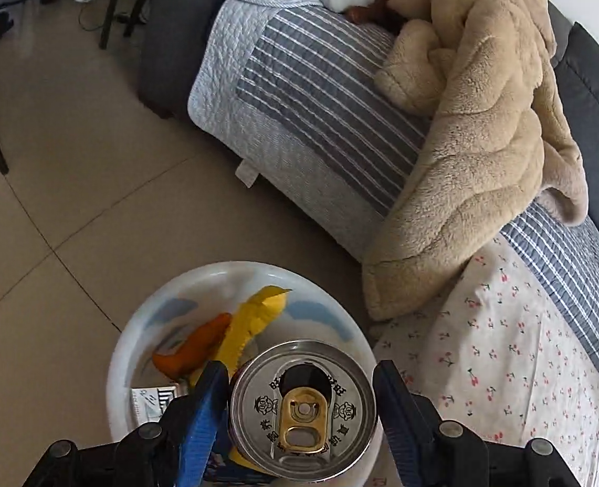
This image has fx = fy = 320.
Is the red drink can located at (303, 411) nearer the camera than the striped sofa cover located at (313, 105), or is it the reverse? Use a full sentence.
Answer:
Of the striped sofa cover located at (313, 105) and the red drink can located at (303, 411), the one nearer the lens is the red drink can.
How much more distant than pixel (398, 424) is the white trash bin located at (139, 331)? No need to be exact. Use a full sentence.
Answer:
The white trash bin located at (139, 331) sits deeper in the scene than pixel (398, 424), by 0.08 m.
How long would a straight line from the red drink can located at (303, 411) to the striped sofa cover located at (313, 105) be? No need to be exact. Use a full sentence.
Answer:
The red drink can located at (303, 411) and the striped sofa cover located at (313, 105) sit about 0.45 m from each other.
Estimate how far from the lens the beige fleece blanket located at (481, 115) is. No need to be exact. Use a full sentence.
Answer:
Along the camera's viewing axis, the beige fleece blanket located at (481, 115) is 0.29 m out.
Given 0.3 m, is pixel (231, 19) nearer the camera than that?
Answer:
no
